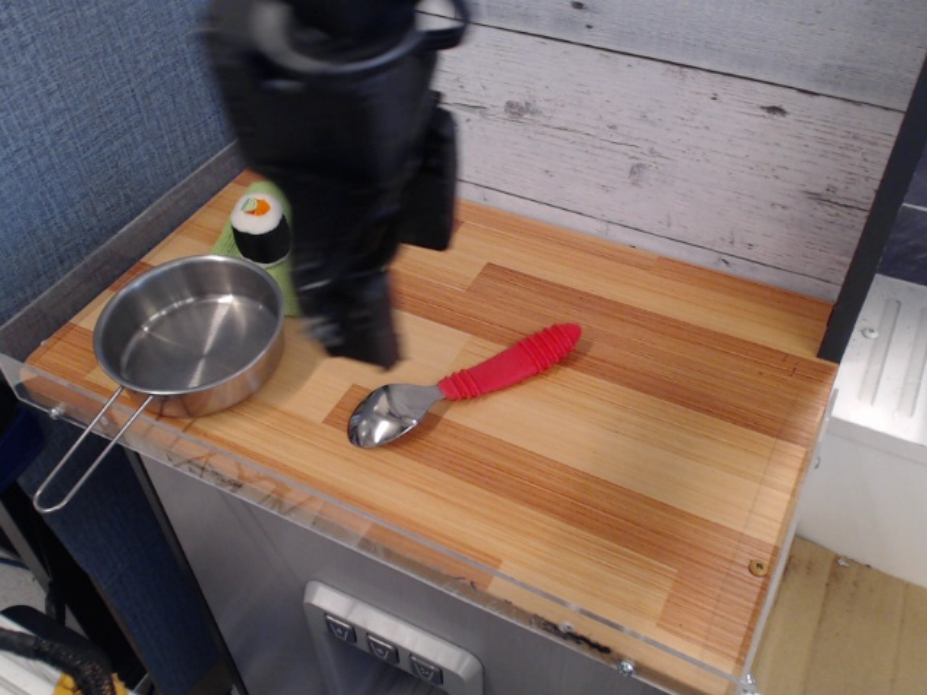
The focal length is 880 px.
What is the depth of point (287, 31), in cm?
21.2
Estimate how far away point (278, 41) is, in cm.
21.0
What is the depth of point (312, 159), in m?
0.24
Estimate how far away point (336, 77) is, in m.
0.21
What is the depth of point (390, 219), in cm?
27.2
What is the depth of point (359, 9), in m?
0.20
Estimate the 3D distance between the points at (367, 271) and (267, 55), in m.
0.06
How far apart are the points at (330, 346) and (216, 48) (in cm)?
10.1
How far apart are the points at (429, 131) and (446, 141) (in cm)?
0.7
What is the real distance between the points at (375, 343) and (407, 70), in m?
0.08
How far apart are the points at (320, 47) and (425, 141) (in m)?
0.08
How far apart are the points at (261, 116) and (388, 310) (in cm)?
6.4
